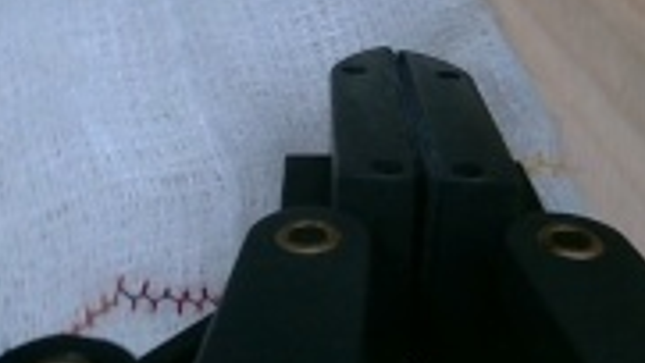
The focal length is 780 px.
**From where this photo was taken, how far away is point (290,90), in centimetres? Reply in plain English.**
The distance from the camera to point (290,90) is 10.6 centimetres.

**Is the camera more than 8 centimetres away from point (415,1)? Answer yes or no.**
yes

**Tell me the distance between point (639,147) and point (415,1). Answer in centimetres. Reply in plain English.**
The 3D distance between point (639,147) and point (415,1) comes to 4.1 centimetres.

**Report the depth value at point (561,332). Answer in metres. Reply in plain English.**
The distance between the lens and point (561,332) is 0.062 metres.

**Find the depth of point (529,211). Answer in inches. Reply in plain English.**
From the viewpoint of this photo, point (529,211) is 3.1 inches away.

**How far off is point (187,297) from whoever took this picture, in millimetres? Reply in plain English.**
Point (187,297) is at a depth of 96 millimetres.

